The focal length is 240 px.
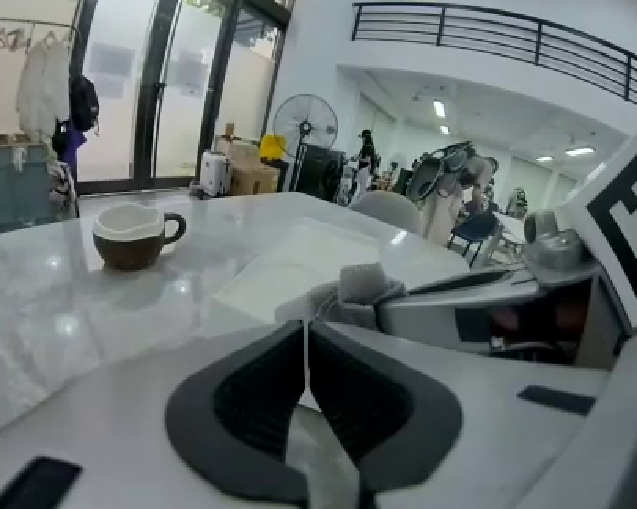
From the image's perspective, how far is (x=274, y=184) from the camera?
274.5cm

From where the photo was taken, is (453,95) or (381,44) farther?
(453,95)

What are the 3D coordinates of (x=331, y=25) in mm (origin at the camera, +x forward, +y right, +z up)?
(2716, 263, 3600)

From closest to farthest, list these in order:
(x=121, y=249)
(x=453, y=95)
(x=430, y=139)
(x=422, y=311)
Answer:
(x=422, y=311) < (x=121, y=249) < (x=453, y=95) < (x=430, y=139)

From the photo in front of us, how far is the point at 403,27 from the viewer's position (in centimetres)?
268.2

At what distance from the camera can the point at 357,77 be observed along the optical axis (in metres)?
3.965

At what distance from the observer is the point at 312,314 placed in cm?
19.6

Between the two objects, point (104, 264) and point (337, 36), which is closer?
point (104, 264)

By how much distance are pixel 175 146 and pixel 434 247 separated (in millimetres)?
2746

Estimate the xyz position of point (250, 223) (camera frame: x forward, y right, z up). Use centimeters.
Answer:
(50.4, -14.8, 6.5)

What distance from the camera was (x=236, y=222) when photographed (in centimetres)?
49.3

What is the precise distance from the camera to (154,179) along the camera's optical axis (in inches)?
86.98

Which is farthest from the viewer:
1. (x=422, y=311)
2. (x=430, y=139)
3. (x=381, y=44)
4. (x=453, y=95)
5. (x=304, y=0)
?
(x=430, y=139)

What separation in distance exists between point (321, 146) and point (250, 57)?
1.601 metres

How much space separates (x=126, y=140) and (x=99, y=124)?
31.4 centimetres

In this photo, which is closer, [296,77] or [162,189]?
[162,189]

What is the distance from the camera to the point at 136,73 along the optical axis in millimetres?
1460

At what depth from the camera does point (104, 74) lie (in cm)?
124.8

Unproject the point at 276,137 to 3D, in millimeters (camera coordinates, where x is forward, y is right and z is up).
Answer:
(2836, -556, 1534)

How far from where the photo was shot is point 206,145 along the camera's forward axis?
2.509 meters

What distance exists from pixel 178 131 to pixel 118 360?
9.226 feet

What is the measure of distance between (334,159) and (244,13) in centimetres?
237.9

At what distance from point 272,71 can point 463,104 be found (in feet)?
12.378
